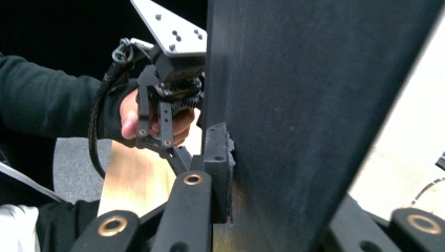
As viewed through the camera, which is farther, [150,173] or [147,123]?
[150,173]

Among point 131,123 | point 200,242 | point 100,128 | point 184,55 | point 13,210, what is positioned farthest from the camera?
point 13,210

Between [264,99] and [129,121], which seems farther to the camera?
[129,121]

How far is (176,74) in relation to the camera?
20.5 centimetres

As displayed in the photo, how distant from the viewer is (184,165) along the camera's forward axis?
20.5 centimetres

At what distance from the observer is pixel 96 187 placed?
3.589 feet

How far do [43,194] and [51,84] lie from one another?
0.726 ft

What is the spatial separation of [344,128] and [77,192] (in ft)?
4.167

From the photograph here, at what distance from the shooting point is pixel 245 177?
0.081 metres

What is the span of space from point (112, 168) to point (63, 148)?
1194 mm

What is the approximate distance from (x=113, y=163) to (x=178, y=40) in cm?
26.7

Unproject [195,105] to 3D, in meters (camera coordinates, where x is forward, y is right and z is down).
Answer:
(0.237, -0.027, -0.021)

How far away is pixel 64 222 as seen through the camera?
35.0 centimetres

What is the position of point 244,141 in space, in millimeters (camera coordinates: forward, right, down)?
(85, 8, 6)

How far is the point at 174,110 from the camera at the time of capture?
0.224 m

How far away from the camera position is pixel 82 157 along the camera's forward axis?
4.131 ft

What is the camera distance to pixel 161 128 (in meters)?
0.209

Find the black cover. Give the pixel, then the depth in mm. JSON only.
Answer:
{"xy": [294, 105], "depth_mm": 52}
